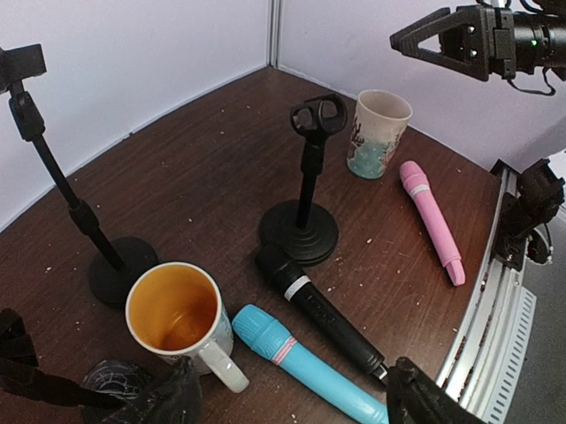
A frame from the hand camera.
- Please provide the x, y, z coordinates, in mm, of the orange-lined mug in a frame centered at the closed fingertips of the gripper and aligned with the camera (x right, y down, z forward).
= (-137, 65, 237)
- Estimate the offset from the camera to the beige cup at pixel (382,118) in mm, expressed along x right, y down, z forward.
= (136, -151, 409)
